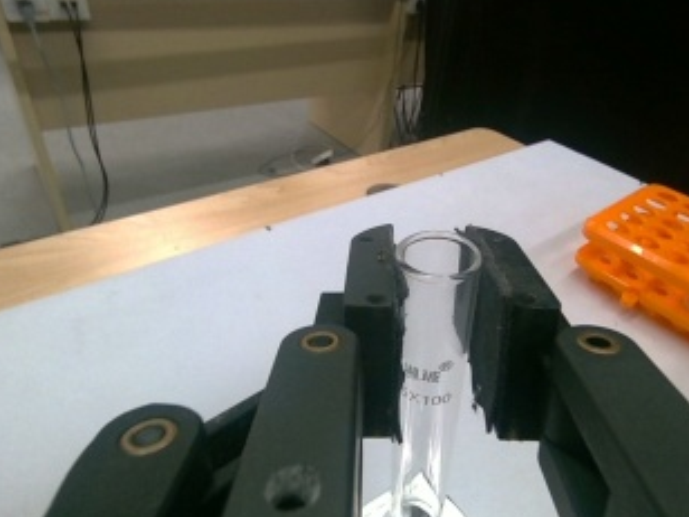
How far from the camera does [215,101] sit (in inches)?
61.53

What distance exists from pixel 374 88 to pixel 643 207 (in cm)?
160.1

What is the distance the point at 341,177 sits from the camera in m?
0.522

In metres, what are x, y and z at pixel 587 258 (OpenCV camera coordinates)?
(0.185, 0.000, 0.356)

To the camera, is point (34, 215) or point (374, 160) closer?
point (374, 160)

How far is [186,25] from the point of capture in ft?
4.561

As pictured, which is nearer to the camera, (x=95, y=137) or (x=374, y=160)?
(x=374, y=160)

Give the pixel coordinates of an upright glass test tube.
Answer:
(428,363)

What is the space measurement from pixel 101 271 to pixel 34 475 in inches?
6.94

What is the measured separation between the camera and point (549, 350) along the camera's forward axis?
7.7cm

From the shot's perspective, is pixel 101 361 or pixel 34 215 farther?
pixel 34 215

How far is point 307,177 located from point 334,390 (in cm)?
46.7

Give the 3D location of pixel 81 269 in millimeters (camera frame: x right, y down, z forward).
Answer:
(-194, 8, 374)

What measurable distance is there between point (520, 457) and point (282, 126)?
2.181 metres

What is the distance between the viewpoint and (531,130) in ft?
4.349

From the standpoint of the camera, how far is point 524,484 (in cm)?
23.1

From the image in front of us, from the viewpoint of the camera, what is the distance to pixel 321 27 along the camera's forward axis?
160.3 cm

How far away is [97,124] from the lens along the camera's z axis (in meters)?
1.418
